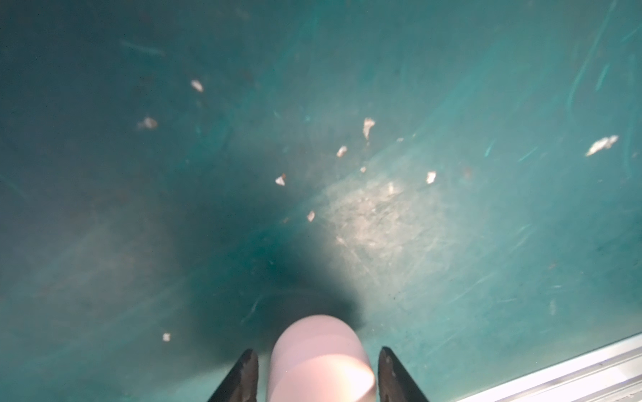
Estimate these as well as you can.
Could you estimate how much farther pixel (578, 338) is from the camera than pixel (584, 231)? Measure in millimeters. Tell me briefly.

24 mm behind.

how about pixel (239, 73), is it farther than 40 mm from the camera
(Y/N)

Y

What depth does the camera see pixel (382, 136) at? Measure in millimeters. Tell me briefly.

About 85 mm from the camera.

Depth ordering question: pixel (225, 339) in front of pixel (77, 224) relative to the camera? (Y/N)

N

How far from the camera would you say pixel (396, 174) is? Measure in millimeters. Tell me briefly.

Approximately 90 mm.

I'd like to know the distance between pixel (584, 231) and pixel (239, 73). Measure in millimeters. Tell me briefly.

About 164 mm apart.

How long would a straight line from pixel (77, 224) to pixel (578, 338) be? Measure in millimeters. Tell me briefly.

Straight line: 249 mm.

Measure the straight-line distance from pixel (382, 136) to pixel (225, 339). Measure in millimeters. Tell me briefly.

96 mm or so.

